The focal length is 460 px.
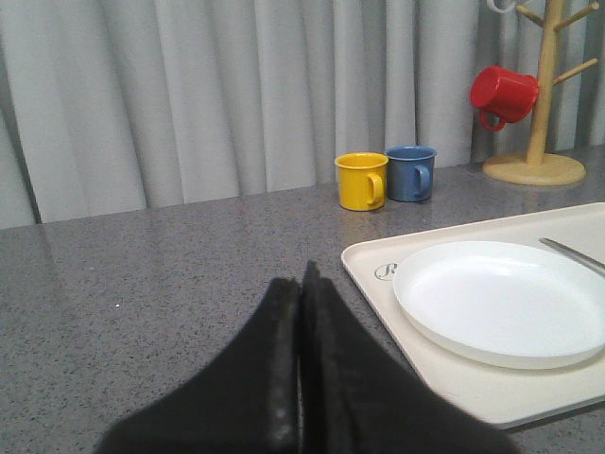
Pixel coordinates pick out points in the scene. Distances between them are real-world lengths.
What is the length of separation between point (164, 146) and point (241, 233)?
0.207 meters

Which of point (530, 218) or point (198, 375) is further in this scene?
point (530, 218)

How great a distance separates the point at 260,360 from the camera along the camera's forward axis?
0.254ft

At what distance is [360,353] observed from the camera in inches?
3.21

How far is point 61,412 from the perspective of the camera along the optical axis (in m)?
0.343

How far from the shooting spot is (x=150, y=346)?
408mm

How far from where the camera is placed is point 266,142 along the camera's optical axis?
73.8 cm

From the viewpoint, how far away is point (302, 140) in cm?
75.5

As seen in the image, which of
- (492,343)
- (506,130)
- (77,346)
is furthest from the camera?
(506,130)

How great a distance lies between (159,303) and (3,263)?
0.850 ft

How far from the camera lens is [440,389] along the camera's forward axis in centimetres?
33.5

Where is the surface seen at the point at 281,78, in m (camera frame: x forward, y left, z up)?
(0.707, 0.034, 0.195)

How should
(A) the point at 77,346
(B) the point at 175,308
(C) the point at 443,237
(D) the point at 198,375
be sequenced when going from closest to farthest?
(D) the point at 198,375, (A) the point at 77,346, (B) the point at 175,308, (C) the point at 443,237

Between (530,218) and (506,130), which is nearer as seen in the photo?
(530,218)

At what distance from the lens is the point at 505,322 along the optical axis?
39.8 centimetres

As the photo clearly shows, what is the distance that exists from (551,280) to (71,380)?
0.434 meters

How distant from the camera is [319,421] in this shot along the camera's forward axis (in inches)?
3.09

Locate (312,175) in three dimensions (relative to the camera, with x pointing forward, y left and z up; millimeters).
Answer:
(784, -15, 52)

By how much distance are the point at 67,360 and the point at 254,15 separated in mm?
514

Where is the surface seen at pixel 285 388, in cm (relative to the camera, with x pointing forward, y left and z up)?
(7.0, 0.3, -2.7)

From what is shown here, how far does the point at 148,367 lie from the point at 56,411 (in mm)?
70

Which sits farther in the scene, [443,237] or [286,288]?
[443,237]

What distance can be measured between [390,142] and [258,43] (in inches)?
10.65
